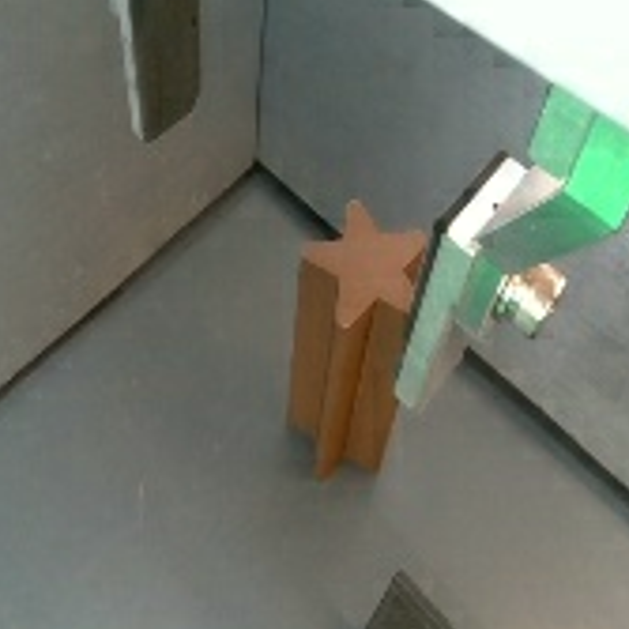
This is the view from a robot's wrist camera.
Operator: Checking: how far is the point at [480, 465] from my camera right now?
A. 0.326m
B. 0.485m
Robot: A
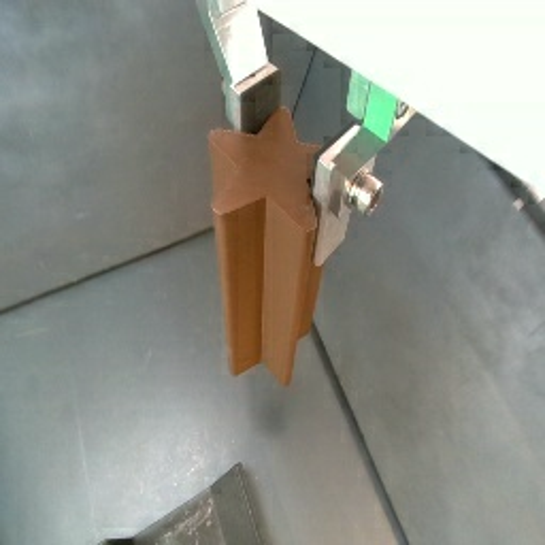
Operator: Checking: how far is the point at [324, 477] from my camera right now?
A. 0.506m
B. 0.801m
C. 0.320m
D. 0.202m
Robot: C
